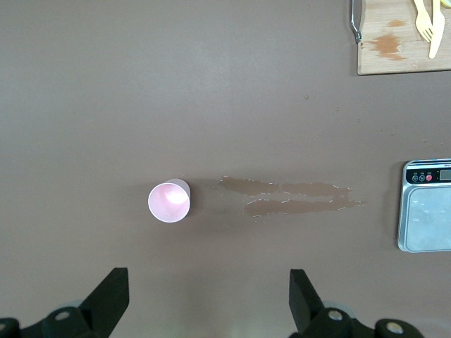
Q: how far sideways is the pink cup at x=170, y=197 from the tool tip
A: 4.4 inches to the left
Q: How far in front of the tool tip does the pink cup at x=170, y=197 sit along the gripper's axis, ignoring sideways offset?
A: About 16.0 inches
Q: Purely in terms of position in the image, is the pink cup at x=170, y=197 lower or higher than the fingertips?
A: Higher
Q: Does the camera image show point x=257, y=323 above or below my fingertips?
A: Below
